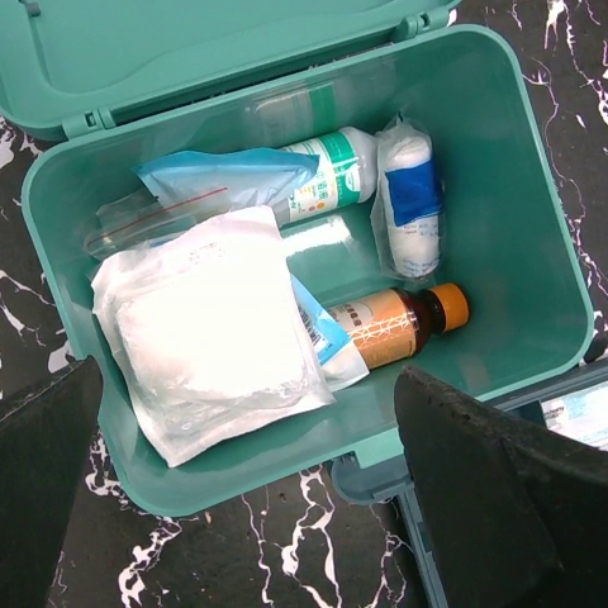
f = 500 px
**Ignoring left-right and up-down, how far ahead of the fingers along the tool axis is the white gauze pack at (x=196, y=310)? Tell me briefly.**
Around 0.063 m forward.

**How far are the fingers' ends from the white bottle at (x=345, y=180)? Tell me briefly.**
Roughly 0.175 m.

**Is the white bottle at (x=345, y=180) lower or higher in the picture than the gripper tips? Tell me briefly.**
In the picture, the white bottle at (x=345, y=180) appears higher than the gripper tips.

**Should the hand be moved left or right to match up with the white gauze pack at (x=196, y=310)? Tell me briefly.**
Left, judging by the image.

